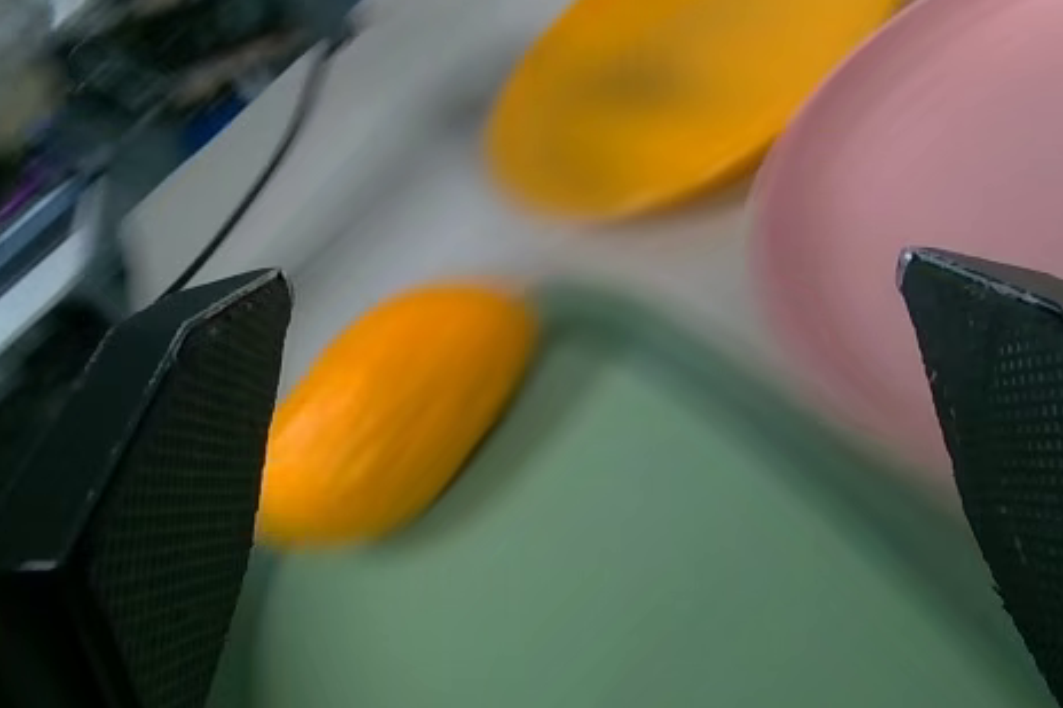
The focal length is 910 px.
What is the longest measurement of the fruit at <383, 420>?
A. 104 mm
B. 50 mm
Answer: A
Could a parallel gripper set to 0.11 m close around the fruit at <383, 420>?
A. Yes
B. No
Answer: A
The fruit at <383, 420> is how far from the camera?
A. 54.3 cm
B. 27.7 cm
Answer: B
